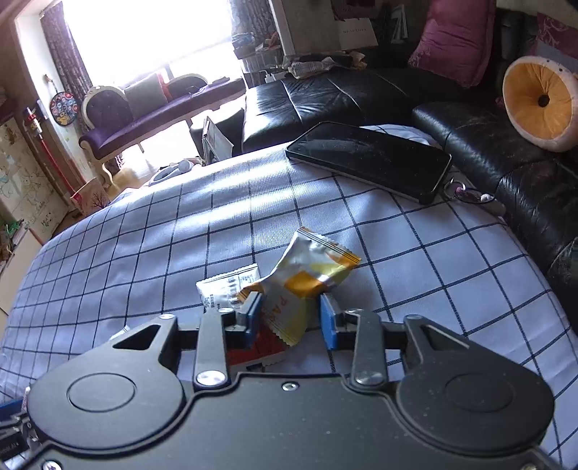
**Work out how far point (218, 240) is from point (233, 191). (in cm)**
roughly 6.6 centimeters

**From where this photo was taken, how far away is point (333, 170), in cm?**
About 25.4 centimeters from the camera.

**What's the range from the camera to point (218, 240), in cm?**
About 23.2 centimeters.

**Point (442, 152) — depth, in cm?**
Roughly 22.9 centimeters.

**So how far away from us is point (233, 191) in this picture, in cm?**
Close to 27.4 centimeters.

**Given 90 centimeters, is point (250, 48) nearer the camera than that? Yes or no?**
no

